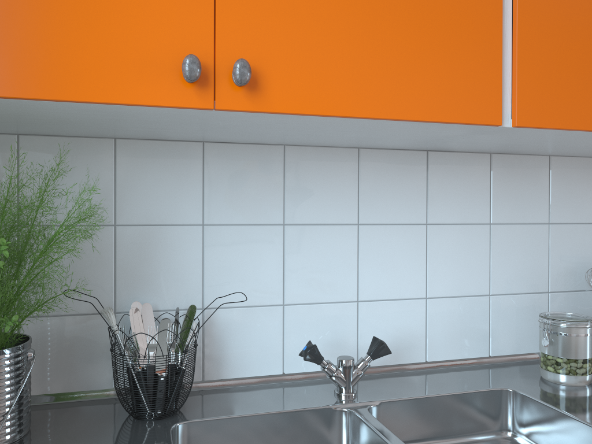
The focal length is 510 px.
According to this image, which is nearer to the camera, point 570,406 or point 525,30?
point 525,30

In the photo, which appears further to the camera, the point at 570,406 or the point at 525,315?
the point at 525,315

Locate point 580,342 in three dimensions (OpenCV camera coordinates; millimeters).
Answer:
(675, 284, 1154)

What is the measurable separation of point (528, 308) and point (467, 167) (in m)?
0.42

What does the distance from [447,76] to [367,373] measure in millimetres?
717

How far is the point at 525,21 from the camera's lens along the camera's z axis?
0.93m

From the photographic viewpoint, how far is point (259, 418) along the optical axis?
3.27ft

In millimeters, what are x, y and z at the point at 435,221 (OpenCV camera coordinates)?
(390, 14, 1293)

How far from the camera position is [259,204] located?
1.17 meters

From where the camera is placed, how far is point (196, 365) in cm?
114

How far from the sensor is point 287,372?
3.91ft

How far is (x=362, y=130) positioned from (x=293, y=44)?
0.24 metres

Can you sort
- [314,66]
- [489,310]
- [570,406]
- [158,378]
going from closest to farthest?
[314,66] → [158,378] → [570,406] → [489,310]

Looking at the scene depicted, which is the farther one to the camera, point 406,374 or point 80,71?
point 406,374

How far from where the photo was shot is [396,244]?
126cm

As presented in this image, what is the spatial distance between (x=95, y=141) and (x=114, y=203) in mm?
136

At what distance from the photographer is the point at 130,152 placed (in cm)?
109

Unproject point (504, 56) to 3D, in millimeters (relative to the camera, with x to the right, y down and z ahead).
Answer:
(409, -292, 936)

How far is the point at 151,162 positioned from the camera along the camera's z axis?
1.11 meters

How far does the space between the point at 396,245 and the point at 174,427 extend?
0.66 metres

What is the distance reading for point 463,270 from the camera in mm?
1317

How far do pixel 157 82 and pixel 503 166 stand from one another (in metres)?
0.97

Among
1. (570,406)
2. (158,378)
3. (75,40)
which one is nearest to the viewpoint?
(75,40)
